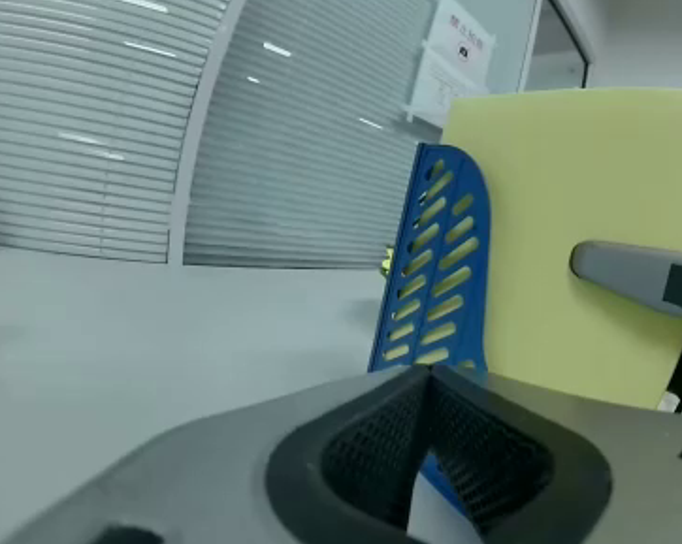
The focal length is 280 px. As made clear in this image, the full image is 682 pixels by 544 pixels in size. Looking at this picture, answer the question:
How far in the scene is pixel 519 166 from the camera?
0.167m

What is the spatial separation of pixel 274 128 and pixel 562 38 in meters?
1.868

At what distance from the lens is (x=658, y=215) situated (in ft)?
0.295

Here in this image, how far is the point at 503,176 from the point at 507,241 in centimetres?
5.2

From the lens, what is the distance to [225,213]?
67.5 cm

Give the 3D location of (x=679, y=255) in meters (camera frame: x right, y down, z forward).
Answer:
(0.150, -0.001, 0.071)

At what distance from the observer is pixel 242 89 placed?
1.898 ft

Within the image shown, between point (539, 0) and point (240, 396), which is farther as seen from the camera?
point (539, 0)

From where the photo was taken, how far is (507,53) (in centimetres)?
82.8

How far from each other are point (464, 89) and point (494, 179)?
2.914ft

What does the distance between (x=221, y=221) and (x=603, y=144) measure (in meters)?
0.717

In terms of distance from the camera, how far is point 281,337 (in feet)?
1.557

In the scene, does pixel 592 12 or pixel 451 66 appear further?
pixel 592 12

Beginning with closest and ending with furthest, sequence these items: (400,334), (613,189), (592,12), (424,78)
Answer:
(613,189) → (400,334) → (424,78) → (592,12)

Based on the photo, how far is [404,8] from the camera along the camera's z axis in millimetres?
617

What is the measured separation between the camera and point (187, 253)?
668 millimetres

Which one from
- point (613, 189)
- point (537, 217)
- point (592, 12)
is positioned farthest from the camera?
point (592, 12)

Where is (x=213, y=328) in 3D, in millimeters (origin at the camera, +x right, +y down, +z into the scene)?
(-201, 90, 459)

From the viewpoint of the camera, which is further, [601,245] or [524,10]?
[524,10]

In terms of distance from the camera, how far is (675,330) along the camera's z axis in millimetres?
84

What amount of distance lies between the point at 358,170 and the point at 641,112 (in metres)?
0.728

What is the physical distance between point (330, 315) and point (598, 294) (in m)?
0.489

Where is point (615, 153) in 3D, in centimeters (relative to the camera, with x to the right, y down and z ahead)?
(16.0, -6.8, 10.8)
